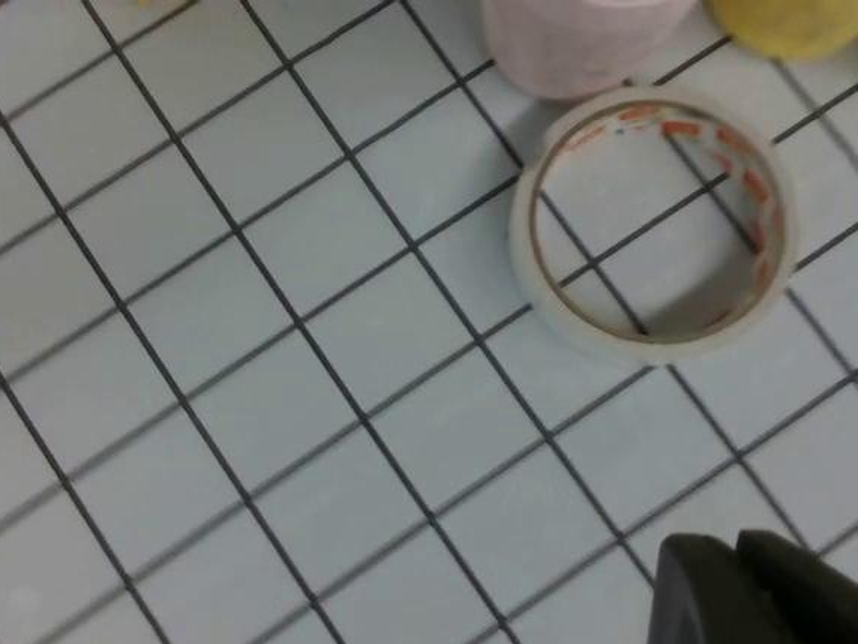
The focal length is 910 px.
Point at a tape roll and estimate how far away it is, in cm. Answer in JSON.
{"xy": [683, 116], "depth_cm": 32.9}
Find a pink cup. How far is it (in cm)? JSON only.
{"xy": [560, 48], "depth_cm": 30.2}
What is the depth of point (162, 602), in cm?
31.4
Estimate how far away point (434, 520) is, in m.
0.316
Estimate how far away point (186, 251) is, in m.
0.337
